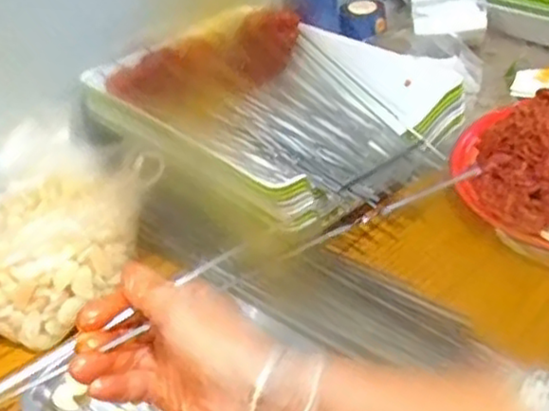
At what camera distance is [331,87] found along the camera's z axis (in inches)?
32.18

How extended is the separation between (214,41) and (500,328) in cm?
45.1

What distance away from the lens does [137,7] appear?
3.172ft

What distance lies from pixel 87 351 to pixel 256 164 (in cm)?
40.2

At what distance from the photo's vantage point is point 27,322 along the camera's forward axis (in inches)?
24.70

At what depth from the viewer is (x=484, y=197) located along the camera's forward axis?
70.9 cm

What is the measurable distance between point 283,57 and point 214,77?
0.09 metres

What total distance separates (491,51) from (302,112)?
1.130 ft

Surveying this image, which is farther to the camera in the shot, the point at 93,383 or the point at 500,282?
the point at 500,282

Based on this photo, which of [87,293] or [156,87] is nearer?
[87,293]

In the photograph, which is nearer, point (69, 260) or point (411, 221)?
point (69, 260)

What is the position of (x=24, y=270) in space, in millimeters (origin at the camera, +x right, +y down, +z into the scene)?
(-214, 55, 620)

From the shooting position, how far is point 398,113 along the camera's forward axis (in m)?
0.77

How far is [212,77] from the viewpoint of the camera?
32.34 inches

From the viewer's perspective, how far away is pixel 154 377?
402 millimetres

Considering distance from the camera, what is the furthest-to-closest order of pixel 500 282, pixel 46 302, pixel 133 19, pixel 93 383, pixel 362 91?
pixel 133 19, pixel 362 91, pixel 500 282, pixel 46 302, pixel 93 383

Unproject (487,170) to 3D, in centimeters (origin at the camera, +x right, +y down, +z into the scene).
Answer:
(22.2, -3.6, 73.0)

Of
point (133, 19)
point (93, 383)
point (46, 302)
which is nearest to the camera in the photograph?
point (93, 383)

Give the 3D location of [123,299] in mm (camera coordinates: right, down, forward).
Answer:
(-85, 53, 409)

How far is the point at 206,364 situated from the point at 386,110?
479 millimetres

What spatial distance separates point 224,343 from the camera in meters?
0.37

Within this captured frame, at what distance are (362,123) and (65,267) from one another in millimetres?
338

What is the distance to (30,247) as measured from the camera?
0.63m
